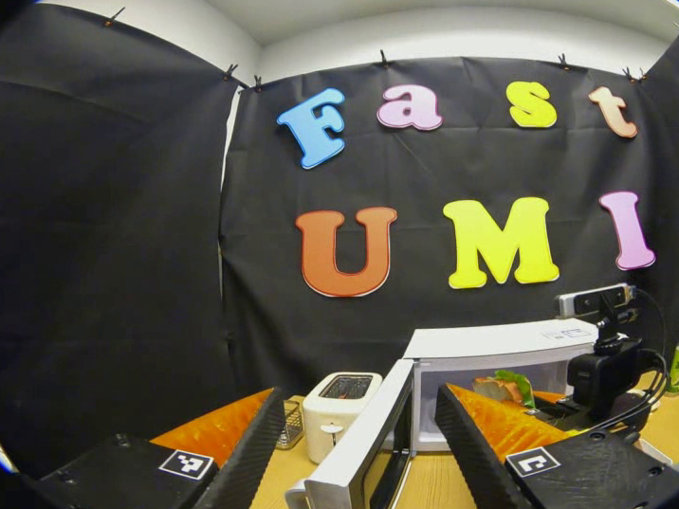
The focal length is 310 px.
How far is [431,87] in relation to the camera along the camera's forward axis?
0.909 m

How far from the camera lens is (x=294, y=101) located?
1009 millimetres

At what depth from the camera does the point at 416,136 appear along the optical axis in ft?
2.953

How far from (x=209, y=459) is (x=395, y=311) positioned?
0.790 m

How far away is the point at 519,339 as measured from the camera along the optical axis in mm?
446

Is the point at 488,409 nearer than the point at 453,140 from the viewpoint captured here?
Yes

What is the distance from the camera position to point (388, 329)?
2.684ft

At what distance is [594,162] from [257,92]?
4.274 feet

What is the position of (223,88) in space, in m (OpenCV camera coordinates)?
(-0.468, -0.730, 0.955)

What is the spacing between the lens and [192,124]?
0.851 metres

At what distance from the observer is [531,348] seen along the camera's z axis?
1.254 ft

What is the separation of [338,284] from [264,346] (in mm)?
331

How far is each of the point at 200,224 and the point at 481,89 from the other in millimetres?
1095

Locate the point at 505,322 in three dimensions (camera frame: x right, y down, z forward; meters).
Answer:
(0.459, 0.216, 0.731)

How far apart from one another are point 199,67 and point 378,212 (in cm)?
93.0

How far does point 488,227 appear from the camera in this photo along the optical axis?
31.58 inches

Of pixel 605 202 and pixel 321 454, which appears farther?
pixel 605 202

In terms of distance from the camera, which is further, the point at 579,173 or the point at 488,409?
the point at 579,173

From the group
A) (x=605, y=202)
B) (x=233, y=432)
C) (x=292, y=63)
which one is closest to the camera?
(x=233, y=432)

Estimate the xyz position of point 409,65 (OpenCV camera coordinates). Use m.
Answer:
(0.251, -0.839, 0.945)

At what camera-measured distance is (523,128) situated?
0.801 m

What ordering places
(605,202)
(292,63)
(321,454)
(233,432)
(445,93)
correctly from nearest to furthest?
(233,432) → (321,454) → (605,202) → (445,93) → (292,63)

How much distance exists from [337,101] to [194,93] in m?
0.525
